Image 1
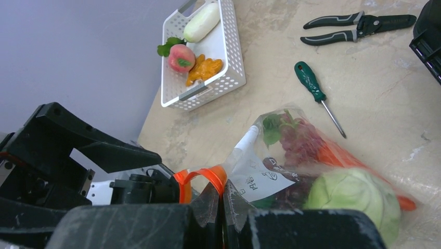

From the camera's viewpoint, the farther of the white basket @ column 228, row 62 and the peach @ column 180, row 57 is the peach.
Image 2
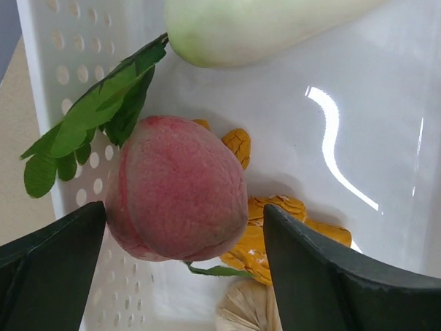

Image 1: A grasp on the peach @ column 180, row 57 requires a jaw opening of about 0.069 metres.
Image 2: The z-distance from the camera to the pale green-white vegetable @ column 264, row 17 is 0.139 metres.
